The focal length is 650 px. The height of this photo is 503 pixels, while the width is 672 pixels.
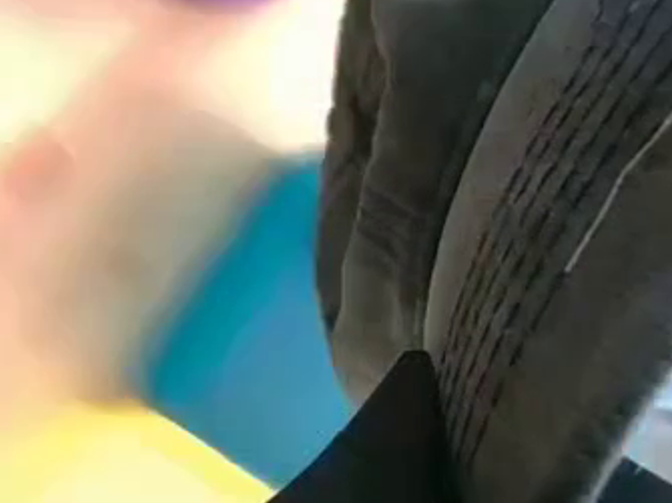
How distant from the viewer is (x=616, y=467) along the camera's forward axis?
0.203 feet

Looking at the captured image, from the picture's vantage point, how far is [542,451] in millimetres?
68

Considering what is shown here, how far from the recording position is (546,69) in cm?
8.2

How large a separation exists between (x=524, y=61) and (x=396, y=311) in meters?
0.054

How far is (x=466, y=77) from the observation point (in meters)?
0.102

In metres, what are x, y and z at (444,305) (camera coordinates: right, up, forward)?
(0.016, -0.008, 0.096)

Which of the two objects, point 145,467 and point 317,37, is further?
point 317,37

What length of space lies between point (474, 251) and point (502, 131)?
0.017 metres

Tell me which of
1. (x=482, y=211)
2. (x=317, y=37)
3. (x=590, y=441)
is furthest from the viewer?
(x=317, y=37)

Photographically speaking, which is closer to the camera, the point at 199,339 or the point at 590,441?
the point at 590,441

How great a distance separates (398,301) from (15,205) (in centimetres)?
24.6

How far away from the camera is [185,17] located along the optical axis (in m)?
0.365

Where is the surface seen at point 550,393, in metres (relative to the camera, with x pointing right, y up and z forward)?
(0.023, -0.015, 0.068)

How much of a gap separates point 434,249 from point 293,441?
0.827 feet

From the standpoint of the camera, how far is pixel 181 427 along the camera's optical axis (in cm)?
33.8

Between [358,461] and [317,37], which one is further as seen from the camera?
[317,37]

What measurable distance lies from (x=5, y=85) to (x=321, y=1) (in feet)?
0.675

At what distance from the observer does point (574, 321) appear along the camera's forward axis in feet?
0.221

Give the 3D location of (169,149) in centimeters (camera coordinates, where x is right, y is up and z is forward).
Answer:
(-8.8, 5.4, 36.1)

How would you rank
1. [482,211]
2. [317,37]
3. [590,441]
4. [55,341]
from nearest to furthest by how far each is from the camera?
[590,441], [482,211], [55,341], [317,37]

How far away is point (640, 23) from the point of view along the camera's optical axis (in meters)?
0.070

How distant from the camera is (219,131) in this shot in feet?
1.250

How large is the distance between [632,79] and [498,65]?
31 millimetres
